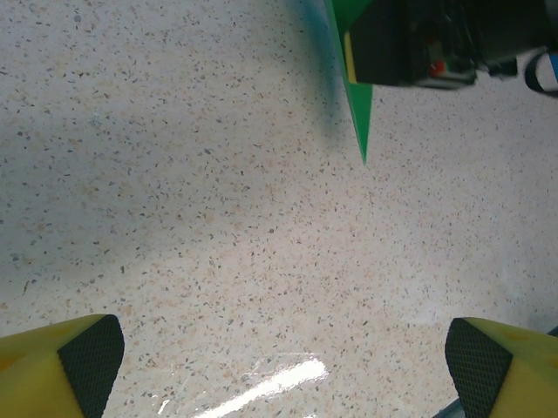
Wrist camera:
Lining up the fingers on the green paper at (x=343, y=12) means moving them 1.7 inches right and 3.5 inches up.
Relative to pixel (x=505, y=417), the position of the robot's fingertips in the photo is higher.
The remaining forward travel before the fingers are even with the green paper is 8.8 inches.
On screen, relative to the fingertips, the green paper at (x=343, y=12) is higher.
